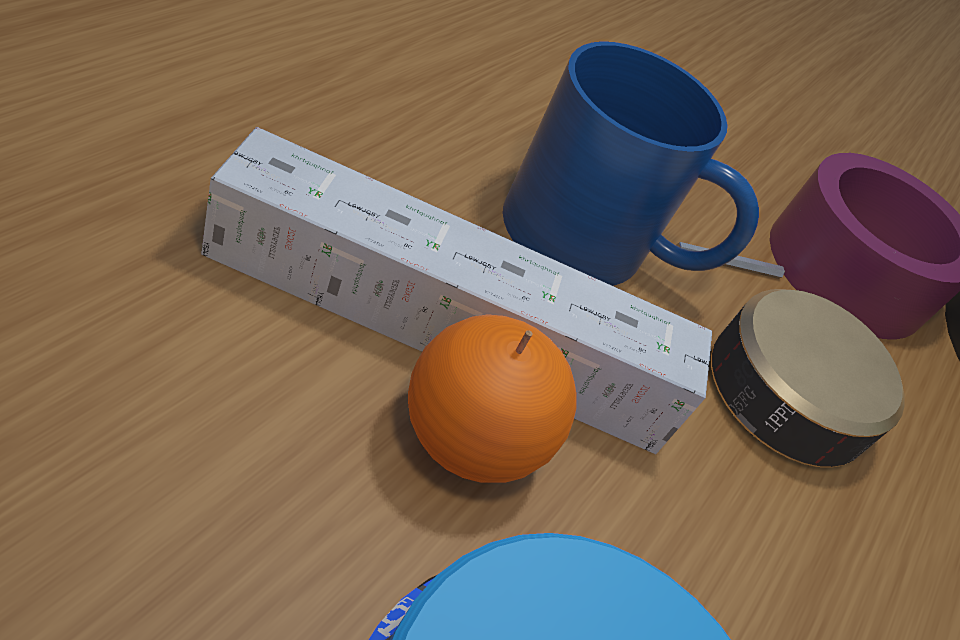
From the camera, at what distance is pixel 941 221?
19.45 inches

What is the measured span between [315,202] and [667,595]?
0.709ft

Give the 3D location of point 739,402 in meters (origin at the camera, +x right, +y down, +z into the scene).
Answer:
(0.118, 0.037, 0.389)

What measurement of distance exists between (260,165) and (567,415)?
0.16 meters

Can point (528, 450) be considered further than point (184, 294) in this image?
No

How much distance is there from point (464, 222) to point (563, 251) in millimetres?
71

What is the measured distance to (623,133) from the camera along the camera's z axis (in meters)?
0.36

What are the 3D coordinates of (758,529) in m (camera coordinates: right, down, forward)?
(0.117, 0.088, 0.360)

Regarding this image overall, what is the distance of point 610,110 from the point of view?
17.25 inches

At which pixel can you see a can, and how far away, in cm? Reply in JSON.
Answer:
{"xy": [807, 378], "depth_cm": 37.9}

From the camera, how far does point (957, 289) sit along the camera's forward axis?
456mm

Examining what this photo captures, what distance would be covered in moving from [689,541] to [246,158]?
9.22 inches

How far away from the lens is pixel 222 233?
0.35 meters

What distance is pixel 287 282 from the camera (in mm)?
356

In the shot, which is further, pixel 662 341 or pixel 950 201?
pixel 950 201

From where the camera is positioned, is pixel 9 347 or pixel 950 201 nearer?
pixel 9 347

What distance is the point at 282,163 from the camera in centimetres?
34.6

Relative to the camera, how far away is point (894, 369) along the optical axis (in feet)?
1.32
